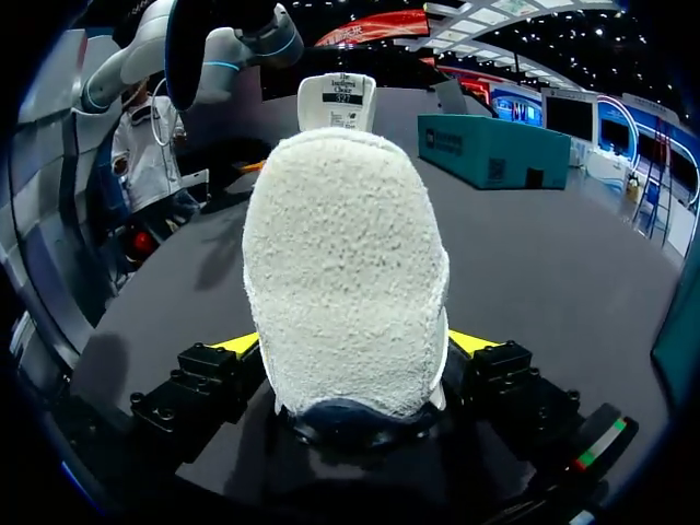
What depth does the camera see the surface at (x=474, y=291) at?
approx. 0.174 m
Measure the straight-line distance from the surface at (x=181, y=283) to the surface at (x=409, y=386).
approx. 0.280 m
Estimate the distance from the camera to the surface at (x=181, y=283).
approx. 0.220 m
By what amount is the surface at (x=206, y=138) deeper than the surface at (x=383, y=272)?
approx. 1.992 m
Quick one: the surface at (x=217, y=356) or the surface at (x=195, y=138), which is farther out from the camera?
the surface at (x=195, y=138)
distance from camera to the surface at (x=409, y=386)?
approx. 0.050 m
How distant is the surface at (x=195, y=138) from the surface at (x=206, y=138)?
approx. 0.158 m
